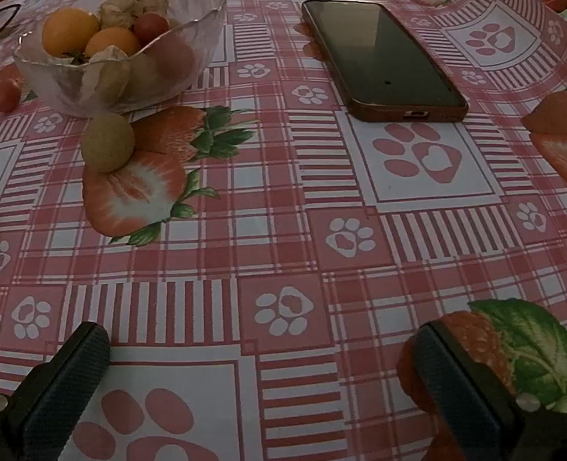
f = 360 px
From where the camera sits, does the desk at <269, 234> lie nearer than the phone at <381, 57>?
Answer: yes
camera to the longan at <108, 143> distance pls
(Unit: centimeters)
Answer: around 14.0 cm
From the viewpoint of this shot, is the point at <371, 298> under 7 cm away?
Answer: no
